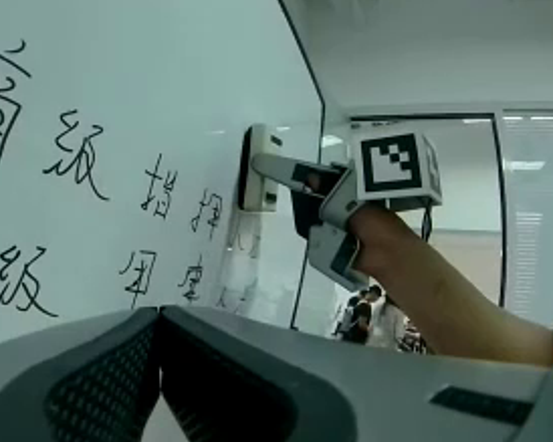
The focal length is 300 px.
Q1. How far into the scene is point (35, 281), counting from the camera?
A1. Point (35, 281) sits about 144 mm away.

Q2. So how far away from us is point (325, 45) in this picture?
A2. I'd estimate 2149 mm.

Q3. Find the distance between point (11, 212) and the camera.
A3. The depth is 123 mm.

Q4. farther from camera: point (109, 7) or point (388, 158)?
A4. My answer is point (388, 158).

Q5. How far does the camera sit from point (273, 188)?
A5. That's 410 mm.

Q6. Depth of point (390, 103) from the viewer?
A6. I'd estimate 1952 mm.

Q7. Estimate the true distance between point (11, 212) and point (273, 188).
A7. 320 mm

